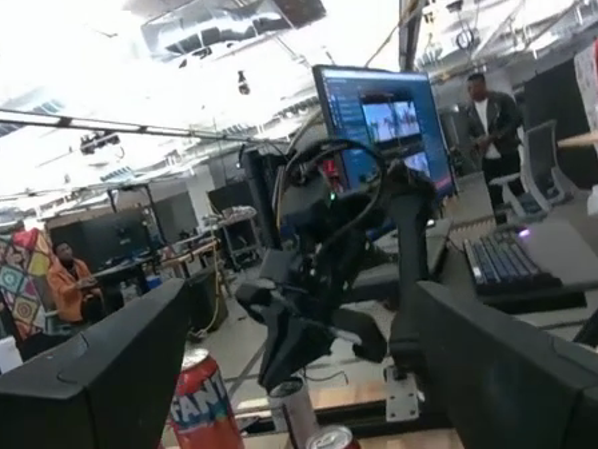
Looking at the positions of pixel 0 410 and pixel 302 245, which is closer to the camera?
pixel 0 410

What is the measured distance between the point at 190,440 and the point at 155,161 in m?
5.477

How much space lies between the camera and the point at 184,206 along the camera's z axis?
5549mm

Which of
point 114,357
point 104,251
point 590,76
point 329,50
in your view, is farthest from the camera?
point 329,50

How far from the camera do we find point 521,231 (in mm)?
1333

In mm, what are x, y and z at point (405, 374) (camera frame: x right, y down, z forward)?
(189, 271, 798)

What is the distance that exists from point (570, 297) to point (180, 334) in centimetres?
100.1

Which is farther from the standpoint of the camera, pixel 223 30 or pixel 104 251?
pixel 104 251

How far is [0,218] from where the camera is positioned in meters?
4.892

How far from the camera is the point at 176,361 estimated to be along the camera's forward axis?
93 millimetres

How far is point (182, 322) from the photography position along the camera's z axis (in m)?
0.097

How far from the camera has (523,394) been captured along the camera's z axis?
71mm

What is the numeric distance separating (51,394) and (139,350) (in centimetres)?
2.1

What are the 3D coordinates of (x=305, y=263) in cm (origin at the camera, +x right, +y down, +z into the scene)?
(0.5, 4.0, 44.1)

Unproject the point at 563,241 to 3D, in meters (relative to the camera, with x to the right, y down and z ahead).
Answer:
(0.683, 0.043, 1.174)

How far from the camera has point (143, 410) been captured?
0.075 meters

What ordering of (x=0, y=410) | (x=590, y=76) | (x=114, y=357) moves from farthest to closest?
1. (x=590, y=76)
2. (x=114, y=357)
3. (x=0, y=410)

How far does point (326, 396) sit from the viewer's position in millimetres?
839

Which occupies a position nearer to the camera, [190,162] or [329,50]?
[329,50]

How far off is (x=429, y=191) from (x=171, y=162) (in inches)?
206.53

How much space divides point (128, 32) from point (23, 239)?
2.815 m

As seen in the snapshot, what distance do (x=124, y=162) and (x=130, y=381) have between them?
19.226 feet

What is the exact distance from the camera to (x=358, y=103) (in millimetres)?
1089
